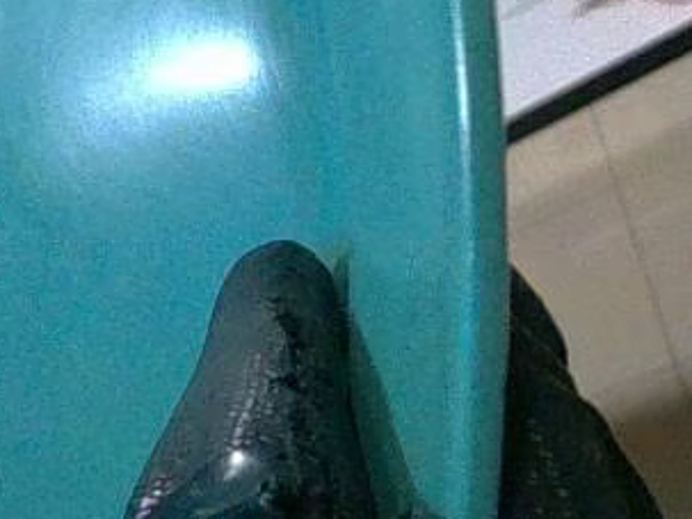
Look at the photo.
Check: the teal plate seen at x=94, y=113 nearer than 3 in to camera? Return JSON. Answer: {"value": false}
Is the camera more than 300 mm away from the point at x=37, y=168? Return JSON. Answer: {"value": false}
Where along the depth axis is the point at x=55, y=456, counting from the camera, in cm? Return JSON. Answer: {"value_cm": 12.7}
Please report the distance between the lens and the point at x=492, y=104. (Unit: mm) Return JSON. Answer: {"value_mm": 61}
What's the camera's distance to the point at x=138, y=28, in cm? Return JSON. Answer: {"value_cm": 11.6}
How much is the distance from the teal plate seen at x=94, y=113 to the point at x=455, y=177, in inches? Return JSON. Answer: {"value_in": 2.9}
